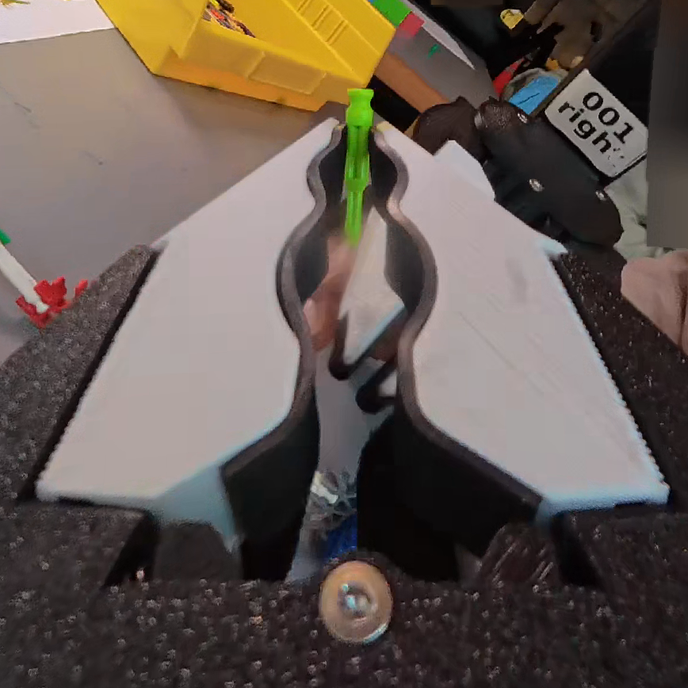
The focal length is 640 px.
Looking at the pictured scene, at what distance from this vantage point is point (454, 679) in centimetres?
5.4

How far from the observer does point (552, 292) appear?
0.089 metres

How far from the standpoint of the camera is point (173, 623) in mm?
58

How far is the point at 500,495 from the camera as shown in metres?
0.071

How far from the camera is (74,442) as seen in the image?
0.074m

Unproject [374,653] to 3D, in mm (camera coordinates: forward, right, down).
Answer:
(59, 3, 23)

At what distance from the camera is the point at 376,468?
262 mm

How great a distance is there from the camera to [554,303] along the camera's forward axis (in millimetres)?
87

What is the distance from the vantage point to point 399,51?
0.680m

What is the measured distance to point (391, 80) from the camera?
25.54 inches
